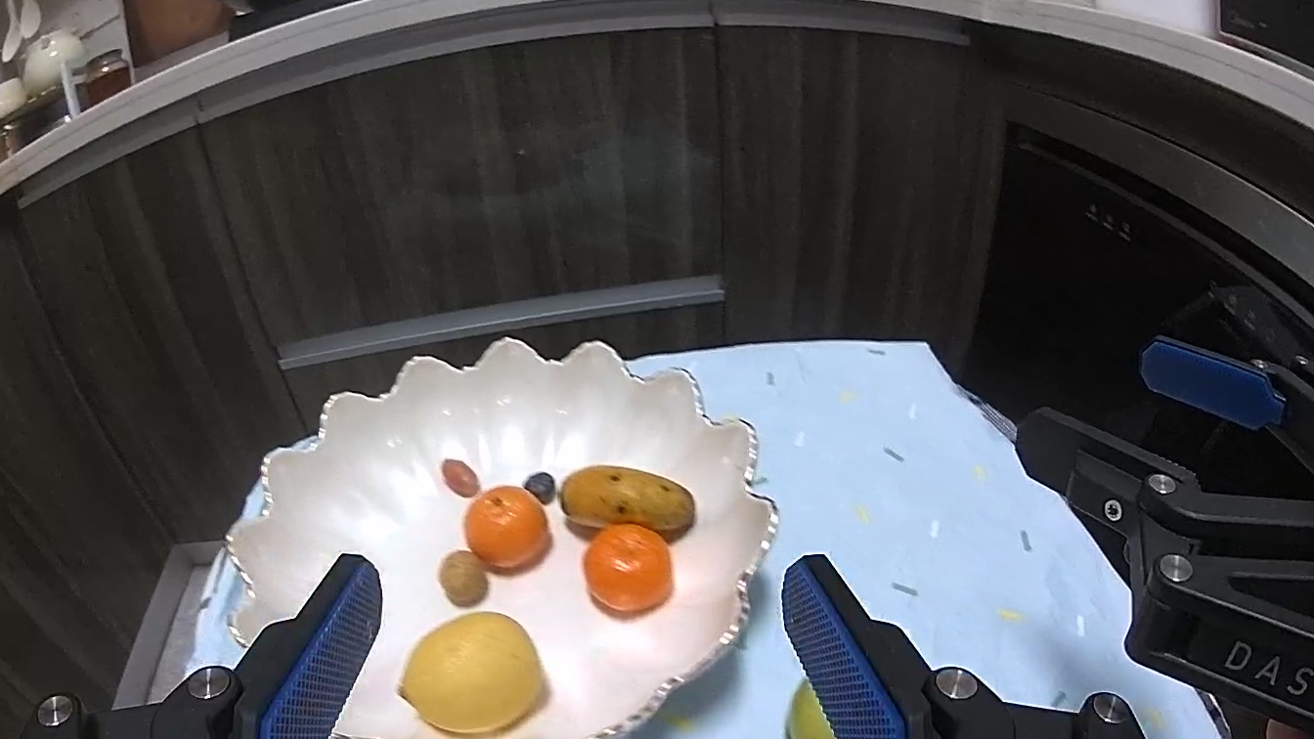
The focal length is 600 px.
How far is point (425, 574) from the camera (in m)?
0.33
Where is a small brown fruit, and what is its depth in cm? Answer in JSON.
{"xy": [461, 578], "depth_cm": 30.0}
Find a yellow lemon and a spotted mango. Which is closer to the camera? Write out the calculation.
Yellow lemon: at (472, 672), depth ≈ 22.7 cm
Spotted mango: at (628, 499), depth ≈ 30.9 cm
Comparison: 22.7 < 30.9
Answer: yellow lemon
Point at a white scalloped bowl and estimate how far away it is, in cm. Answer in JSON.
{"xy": [353, 459], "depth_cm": 36.5}
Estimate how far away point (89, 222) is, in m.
0.56
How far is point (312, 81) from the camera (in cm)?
52.8
